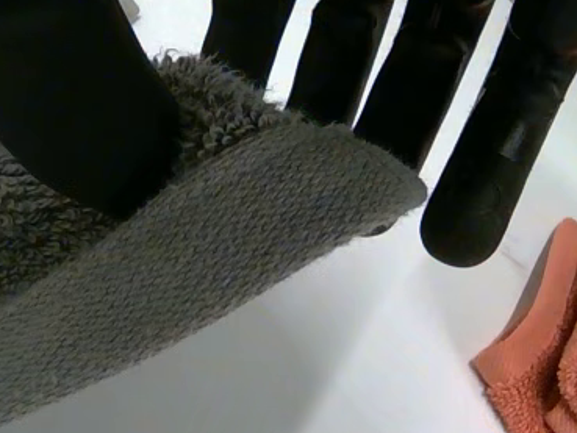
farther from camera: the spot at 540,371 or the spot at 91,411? The spot at 540,371.
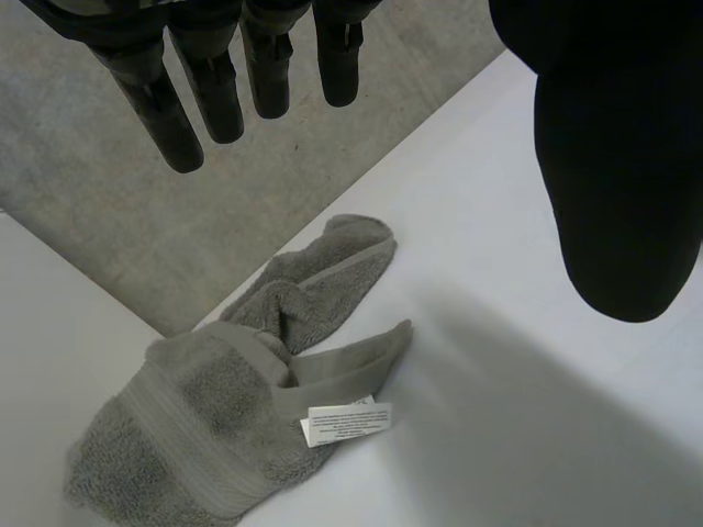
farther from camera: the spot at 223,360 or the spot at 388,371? The spot at 223,360.
